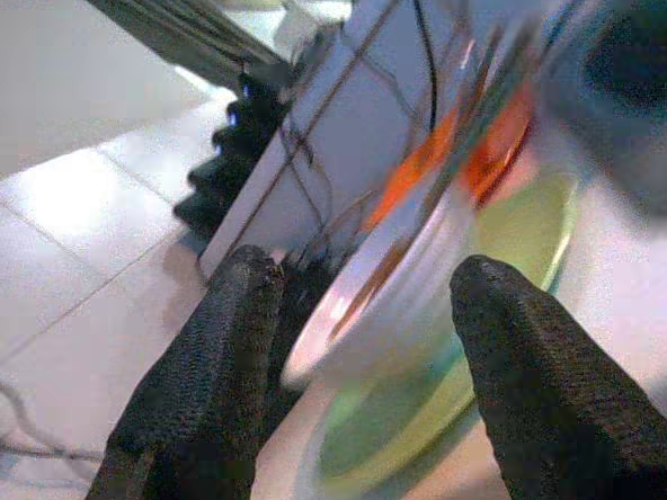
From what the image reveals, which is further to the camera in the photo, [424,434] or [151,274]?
[151,274]

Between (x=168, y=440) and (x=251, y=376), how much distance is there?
0.83 inches

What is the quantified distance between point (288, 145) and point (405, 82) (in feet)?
0.644

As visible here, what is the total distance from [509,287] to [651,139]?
210 mm

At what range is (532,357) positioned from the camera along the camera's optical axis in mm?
70

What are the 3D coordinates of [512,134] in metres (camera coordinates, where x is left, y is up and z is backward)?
(-0.173, 0.112, -0.437)

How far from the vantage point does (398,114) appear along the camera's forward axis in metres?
0.630

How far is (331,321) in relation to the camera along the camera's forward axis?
0.339m

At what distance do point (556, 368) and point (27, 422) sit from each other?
698 mm

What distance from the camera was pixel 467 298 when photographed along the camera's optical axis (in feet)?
0.315

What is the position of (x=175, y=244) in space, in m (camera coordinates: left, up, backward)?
(0.327, 0.011, -0.925)

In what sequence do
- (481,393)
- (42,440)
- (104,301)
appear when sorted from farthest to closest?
1. (104,301)
2. (42,440)
3. (481,393)

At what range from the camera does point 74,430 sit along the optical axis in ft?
1.981

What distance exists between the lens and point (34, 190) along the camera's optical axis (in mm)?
847

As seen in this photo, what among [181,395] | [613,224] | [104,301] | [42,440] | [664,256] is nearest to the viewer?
[181,395]

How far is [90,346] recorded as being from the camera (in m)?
0.713

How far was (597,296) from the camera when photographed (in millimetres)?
189

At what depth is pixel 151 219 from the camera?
0.938 m

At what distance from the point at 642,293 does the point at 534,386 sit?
0.434ft

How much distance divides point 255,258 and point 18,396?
2.229 ft

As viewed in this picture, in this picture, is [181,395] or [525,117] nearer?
[181,395]

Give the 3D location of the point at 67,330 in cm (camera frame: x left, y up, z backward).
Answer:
(42.5, -12.8, -70.9)

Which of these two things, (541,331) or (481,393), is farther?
(481,393)
